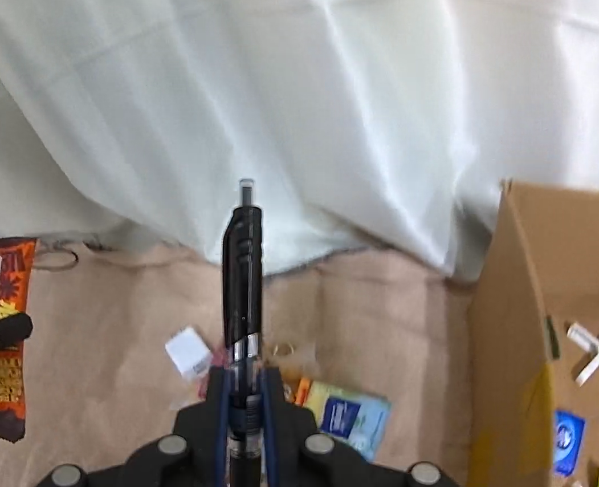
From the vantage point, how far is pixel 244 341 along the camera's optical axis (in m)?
0.107

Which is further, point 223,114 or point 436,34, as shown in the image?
point 223,114

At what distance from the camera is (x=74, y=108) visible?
0.931ft

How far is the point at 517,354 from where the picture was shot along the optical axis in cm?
17.4

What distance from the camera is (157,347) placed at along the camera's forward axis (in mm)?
361

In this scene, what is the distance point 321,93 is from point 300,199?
189 millimetres

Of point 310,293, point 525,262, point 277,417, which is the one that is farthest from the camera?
point 310,293

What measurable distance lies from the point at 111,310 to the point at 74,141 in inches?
9.09

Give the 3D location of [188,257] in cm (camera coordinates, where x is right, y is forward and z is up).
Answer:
(-14.5, 44.3, -1.7)

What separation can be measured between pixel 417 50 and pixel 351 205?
154 mm

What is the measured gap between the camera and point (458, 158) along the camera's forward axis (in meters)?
0.301

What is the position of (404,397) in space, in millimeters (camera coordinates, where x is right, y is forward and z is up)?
(98, 282, -133)

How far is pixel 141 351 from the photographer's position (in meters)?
0.360

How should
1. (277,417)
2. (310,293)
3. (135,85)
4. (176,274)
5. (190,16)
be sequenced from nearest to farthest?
(277,417) < (190,16) < (135,85) < (310,293) < (176,274)

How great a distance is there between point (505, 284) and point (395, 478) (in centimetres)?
19.4

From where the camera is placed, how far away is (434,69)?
23.4 cm

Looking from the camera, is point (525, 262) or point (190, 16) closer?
point (525, 262)

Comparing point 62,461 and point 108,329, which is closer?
point 62,461

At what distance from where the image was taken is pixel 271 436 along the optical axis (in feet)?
0.258

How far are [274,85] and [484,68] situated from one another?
170mm

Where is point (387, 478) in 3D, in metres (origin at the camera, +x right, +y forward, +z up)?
(0.023, 0.066, -0.053)

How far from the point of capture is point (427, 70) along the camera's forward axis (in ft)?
0.767

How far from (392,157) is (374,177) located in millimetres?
23
